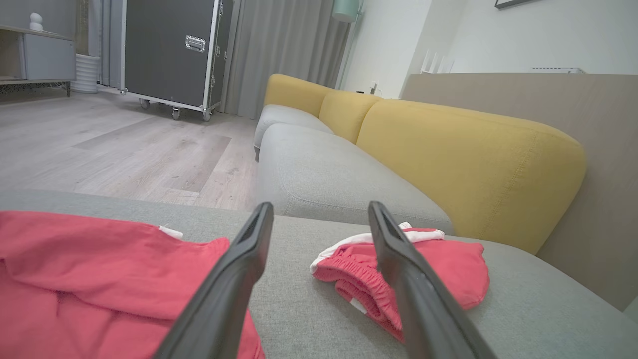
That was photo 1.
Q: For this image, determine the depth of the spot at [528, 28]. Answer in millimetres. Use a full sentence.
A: The spot at [528, 28] lies at roughly 1213mm from the camera.
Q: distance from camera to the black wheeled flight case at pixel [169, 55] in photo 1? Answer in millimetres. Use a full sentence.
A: The depth of the black wheeled flight case at pixel [169, 55] in photo 1 is 2022mm.
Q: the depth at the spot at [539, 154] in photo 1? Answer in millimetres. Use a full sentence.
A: The spot at [539, 154] in photo 1 appears at a camera distance of 636mm.
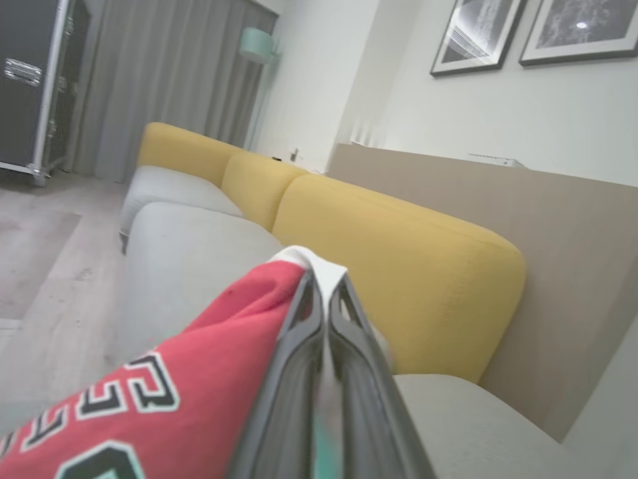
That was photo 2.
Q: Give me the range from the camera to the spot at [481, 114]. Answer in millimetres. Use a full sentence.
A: The distance between the camera and the spot at [481, 114] comes out to 1438mm.
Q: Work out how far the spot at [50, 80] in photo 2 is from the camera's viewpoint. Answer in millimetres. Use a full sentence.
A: The spot at [50, 80] in photo 2 sits 1830mm from the camera.
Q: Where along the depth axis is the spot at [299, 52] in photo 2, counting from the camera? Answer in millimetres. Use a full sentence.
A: From the look of it, the spot at [299, 52] in photo 2 is 2643mm from the camera.
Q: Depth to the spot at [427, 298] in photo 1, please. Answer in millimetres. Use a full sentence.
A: Seen from the camera, the spot at [427, 298] in photo 1 lies at a depth of 65mm.
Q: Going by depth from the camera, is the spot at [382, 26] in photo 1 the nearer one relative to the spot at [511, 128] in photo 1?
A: No
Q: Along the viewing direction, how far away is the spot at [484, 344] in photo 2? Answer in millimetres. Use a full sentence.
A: The estimated depth of the spot at [484, 344] in photo 2 from the camera is 849mm.
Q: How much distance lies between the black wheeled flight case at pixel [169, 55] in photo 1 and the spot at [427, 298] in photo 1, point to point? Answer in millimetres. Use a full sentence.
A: The straight-line distance between the black wheeled flight case at pixel [169, 55] in photo 1 and the spot at [427, 298] in photo 1 is 2634mm.
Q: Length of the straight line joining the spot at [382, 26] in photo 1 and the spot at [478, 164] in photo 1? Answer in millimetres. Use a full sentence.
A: In the real scene, the spot at [382, 26] in photo 1 and the spot at [478, 164] in photo 1 are separated by 2120mm, point to point.
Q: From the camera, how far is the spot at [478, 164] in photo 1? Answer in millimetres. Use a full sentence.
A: From the lens, the spot at [478, 164] in photo 1 is about 748mm away.
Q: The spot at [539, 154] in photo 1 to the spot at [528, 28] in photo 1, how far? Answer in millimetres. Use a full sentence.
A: Taking depth into account, the spot at [539, 154] in photo 1 and the spot at [528, 28] in photo 1 are 1075mm apart.
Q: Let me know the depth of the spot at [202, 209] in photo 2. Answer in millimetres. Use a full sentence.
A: The spot at [202, 209] in photo 2 has a depth from the camera of 1431mm.
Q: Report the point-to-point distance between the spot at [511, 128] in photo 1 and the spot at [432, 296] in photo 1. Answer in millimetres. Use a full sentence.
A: Measured point to point, the spot at [511, 128] in photo 1 and the spot at [432, 296] in photo 1 are 854mm apart.
